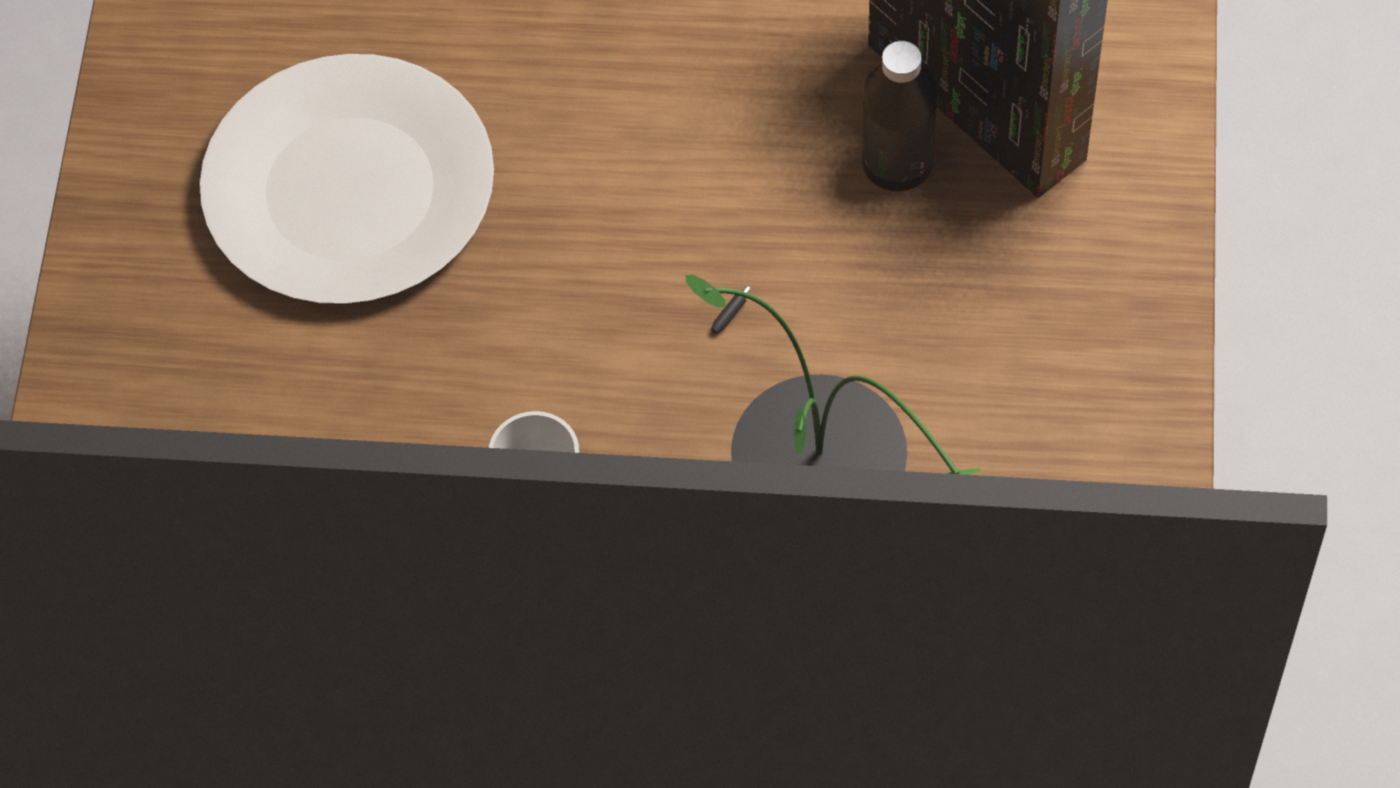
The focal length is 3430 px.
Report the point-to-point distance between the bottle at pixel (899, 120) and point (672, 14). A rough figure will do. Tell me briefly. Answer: 0.3 metres or so.
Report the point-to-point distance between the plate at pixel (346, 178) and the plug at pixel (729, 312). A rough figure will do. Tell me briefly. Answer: 0.3 metres or so.
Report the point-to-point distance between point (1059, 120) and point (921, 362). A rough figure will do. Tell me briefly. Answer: 0.2 metres or so.
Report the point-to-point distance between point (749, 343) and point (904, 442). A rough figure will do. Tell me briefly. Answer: 0.2 metres or so.
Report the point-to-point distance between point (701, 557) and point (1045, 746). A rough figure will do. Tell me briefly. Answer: 0.3 metres or so.
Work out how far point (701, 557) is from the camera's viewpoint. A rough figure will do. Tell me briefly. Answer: About 2.1 metres.
